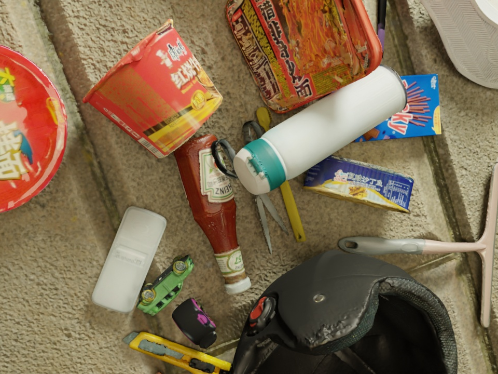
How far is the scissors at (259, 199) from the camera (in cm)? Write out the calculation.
Edges: (211, 150), (272, 250)
Physical span parallel to the image plane ~ 15.2 cm
Span in pixels = sqrt((272 - 211)**2 + (250 - 150)**2) = 117 px
Focal length ~ 480 px
Distance from the camera = focal length * physical span / span in pixels = 480 * 15.2 / 117 = 62.4 cm
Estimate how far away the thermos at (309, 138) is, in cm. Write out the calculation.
Edges: (239, 180), (400, 80)
Physical span parallel to the image plane ~ 23.2 cm
Span in pixels = sqrt((400 - 239)**2 + (180 - 80)**2) = 190 px
Distance from the camera = focal length * physical span / span in pixels = 480 * 23.2 / 190 = 58.6 cm
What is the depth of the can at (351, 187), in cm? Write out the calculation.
Edges: (307, 171), (411, 194)
Physical span parallel to the image plane ~ 14.1 cm
Span in pixels = sqrt((411 - 307)**2 + (194 - 171)**2) = 107 px
Distance from the camera = focal length * physical span / span in pixels = 480 * 14.1 / 107 = 63.3 cm
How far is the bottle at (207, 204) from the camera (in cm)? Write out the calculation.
Edges: (191, 139), (242, 292)
Physical span parallel to the image plane ~ 20.6 cm
Span in pixels = sqrt((242 - 191)**2 + (292 - 139)**2) = 161 px
Distance from the camera = focal length * physical span / span in pixels = 480 * 20.6 / 161 = 61.4 cm
